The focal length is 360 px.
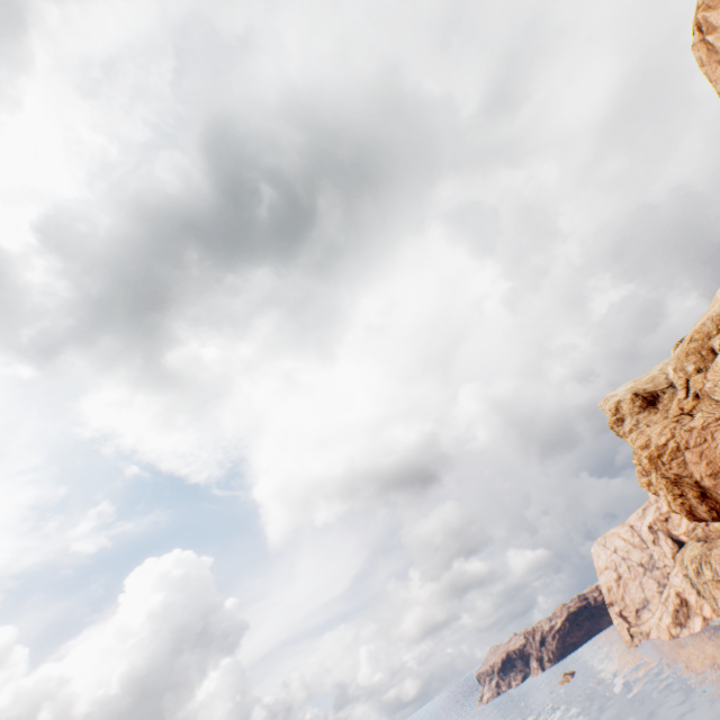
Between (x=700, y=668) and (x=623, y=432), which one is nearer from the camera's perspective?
(x=623, y=432)

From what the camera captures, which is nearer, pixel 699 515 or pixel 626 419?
pixel 699 515

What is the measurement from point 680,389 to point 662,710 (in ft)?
223

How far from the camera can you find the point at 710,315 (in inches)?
1993

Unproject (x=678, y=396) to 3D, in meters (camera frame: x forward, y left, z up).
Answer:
(53.62, -47.51, -5.45)

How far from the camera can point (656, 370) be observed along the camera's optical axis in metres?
64.7

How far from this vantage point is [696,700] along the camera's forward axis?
6650 centimetres

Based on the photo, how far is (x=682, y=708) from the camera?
221 ft

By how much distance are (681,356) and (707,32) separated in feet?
186

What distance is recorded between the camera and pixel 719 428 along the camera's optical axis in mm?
43812

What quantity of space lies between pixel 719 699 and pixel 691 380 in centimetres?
5800

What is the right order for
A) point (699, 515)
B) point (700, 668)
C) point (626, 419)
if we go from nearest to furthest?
1. point (699, 515)
2. point (626, 419)
3. point (700, 668)

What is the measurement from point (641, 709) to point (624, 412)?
224 ft

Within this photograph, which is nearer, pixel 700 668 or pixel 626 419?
pixel 626 419

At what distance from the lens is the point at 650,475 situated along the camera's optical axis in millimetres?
54781

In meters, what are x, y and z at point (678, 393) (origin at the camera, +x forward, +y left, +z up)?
(54.03, -47.87, -4.98)

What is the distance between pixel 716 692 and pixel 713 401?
60063 mm

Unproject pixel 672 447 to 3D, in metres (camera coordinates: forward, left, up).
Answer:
(48.97, -42.47, -11.86)

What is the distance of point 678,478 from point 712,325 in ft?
71.2

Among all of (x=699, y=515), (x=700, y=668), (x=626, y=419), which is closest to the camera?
(x=699, y=515)

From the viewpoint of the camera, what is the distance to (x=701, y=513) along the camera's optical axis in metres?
48.3

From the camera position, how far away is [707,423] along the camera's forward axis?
45062 mm

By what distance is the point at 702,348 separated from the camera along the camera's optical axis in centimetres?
5116
